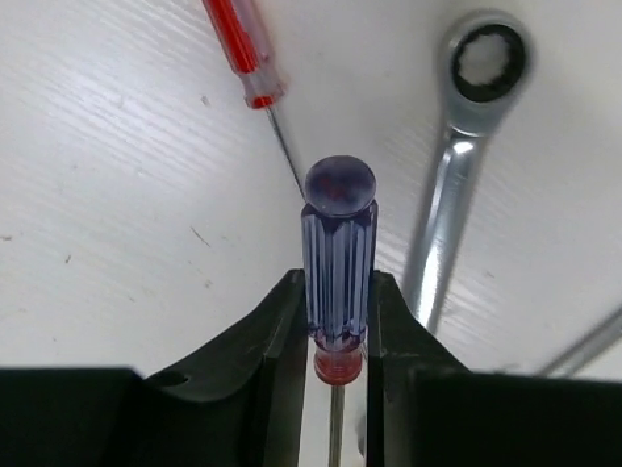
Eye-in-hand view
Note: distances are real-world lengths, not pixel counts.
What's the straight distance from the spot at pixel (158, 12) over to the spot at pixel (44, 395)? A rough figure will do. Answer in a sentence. The distance of the spot at pixel (158, 12) from the spot at pixel (44, 395) is about 16 cm.
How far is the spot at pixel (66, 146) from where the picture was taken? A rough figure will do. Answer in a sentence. The estimated depth of the spot at pixel (66, 146) from the camera is 19 cm.
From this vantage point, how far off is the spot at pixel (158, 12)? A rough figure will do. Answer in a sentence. The estimated depth of the spot at pixel (158, 12) from the camera is 17 cm.
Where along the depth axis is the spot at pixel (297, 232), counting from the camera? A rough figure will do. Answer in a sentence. Seen from the camera, the spot at pixel (297, 232) lies at a depth of 21 cm.
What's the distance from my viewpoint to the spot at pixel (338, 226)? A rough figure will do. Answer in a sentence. The distance from the camera to the spot at pixel (338, 226) is 13 cm.
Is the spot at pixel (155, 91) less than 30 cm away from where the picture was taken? Yes.
